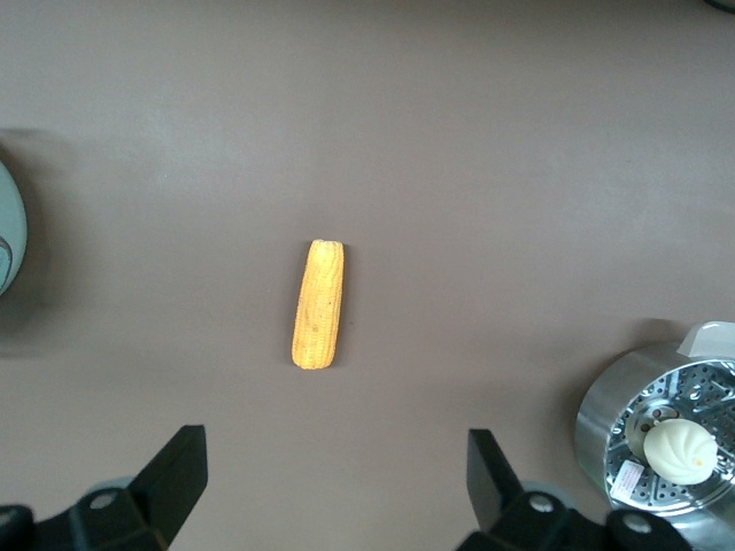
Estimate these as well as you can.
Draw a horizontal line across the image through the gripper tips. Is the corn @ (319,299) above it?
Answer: Yes.
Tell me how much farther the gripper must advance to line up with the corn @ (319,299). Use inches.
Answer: Around 14 in forward.
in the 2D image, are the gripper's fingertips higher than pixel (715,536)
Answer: Yes.
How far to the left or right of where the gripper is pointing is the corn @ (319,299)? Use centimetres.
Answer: 4 cm left to line up with the corn @ (319,299).
